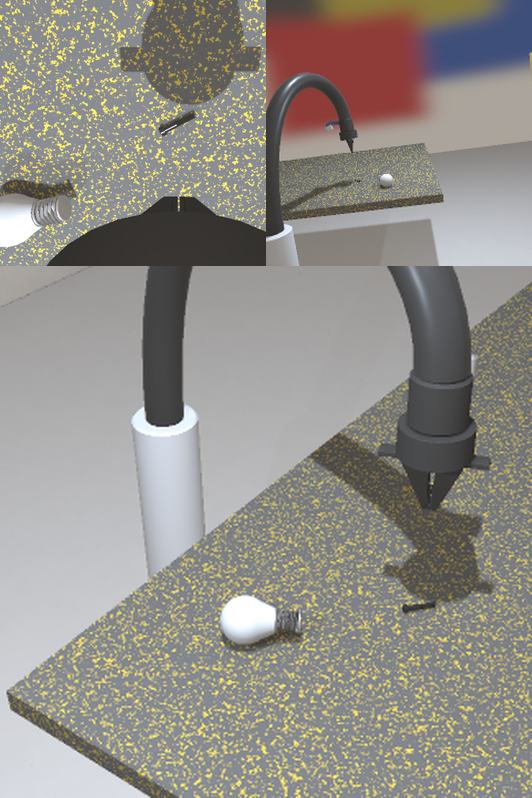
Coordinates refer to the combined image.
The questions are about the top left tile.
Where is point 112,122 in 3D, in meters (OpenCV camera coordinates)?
(-0.018, -0.010, 0.251)

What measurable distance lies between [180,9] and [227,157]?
140 millimetres

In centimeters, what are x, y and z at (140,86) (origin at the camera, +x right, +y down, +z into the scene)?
(0.8, -4.1, 23.4)

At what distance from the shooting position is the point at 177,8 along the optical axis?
207 millimetres

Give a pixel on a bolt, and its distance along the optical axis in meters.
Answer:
[175, 124], 0.234 meters

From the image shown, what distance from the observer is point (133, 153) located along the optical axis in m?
0.259

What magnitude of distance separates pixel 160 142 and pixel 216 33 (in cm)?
11.0

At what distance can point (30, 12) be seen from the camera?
228 millimetres

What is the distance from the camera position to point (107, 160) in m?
0.266

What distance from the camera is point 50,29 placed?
230 mm

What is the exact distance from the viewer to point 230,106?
227mm

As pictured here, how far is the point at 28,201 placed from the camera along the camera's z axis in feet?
0.871

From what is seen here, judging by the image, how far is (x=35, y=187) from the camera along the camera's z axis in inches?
11.41

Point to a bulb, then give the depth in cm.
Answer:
[20,217], 25.6 cm
